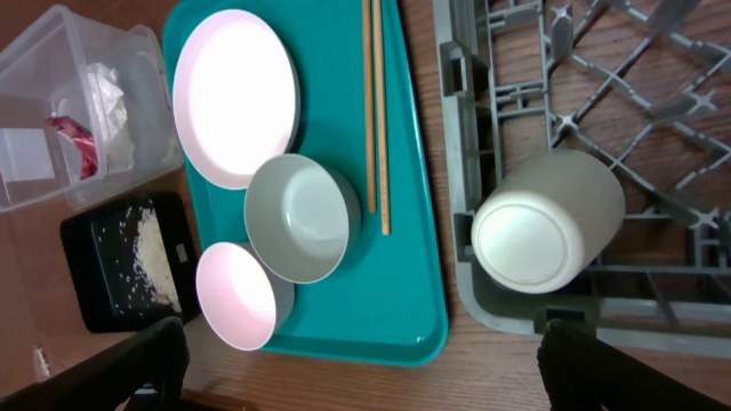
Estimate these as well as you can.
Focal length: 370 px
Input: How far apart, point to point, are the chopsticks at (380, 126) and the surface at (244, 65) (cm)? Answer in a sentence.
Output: Taking depth into account, the chopsticks at (380, 126) and the surface at (244, 65) are 17.3 cm apart.
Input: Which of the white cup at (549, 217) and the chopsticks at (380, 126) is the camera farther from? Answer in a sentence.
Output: Of the white cup at (549, 217) and the chopsticks at (380, 126), the more remote from the camera is the chopsticks.
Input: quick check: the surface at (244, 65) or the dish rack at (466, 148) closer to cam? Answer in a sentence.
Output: Of the dish rack at (466, 148) and the surface at (244, 65), the one nearer the lens is the dish rack at (466, 148).
